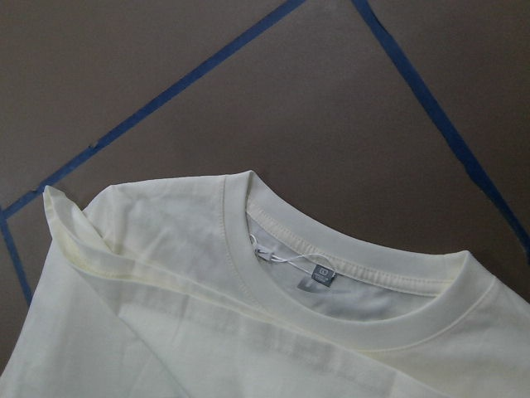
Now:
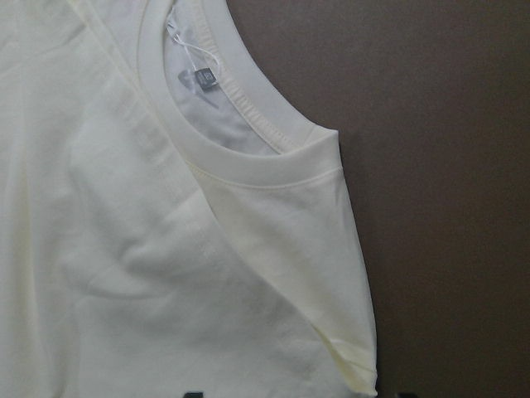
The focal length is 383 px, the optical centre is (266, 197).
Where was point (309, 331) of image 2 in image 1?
out of view
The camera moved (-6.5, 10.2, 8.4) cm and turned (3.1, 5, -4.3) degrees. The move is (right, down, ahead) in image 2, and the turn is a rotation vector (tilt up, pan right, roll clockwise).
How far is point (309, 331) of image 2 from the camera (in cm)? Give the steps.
Same point in image 1: out of view, so can't triangulate
Depth by eye ≈ 19.6 cm
